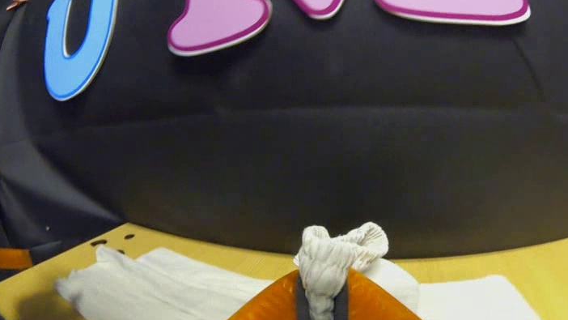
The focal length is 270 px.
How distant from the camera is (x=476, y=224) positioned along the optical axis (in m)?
0.386

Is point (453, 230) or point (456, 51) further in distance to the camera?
point (453, 230)

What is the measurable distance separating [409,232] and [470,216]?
127 millimetres

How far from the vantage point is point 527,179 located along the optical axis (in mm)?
304

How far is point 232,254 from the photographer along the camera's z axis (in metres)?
0.708

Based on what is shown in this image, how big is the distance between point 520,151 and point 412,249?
31.5cm

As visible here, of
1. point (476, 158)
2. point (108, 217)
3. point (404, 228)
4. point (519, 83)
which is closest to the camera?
point (519, 83)

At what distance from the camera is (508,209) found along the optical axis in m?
0.344

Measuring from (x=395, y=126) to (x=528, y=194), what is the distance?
12.48 inches

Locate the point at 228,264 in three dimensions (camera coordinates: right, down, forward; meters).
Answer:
(-0.164, 0.331, 0.665)

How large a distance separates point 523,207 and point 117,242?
1.198 meters

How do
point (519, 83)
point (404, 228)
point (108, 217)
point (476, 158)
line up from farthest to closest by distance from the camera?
1. point (108, 217)
2. point (404, 228)
3. point (476, 158)
4. point (519, 83)

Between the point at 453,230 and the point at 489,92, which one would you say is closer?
the point at 489,92

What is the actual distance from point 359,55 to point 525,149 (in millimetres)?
330

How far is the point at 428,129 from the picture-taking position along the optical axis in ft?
1.107

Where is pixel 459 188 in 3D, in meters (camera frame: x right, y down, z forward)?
(0.300, 0.058, 0.368)

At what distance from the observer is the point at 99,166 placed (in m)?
0.714

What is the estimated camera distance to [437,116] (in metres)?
0.324

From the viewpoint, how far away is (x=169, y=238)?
31.69 inches

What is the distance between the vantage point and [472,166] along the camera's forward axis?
0.340 m

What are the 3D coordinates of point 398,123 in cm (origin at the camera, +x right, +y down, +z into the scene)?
(16.8, -6.1, 35.1)

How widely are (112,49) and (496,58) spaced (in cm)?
77.8
